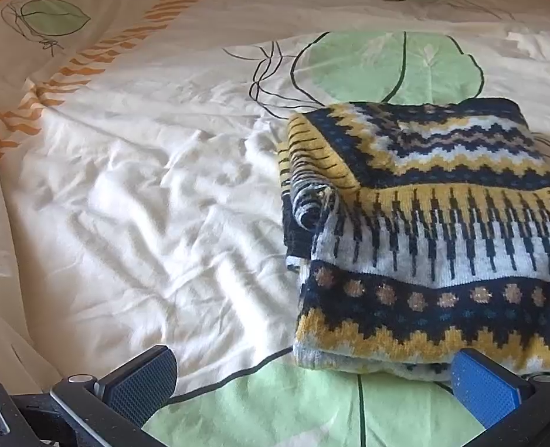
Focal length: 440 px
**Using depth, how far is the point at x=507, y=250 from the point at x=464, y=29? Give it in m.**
0.525 m

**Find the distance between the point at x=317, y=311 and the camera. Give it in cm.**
19.4 cm

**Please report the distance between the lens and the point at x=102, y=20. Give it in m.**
0.735 m

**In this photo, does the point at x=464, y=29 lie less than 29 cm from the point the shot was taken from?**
no

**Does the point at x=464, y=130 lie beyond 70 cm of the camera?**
no

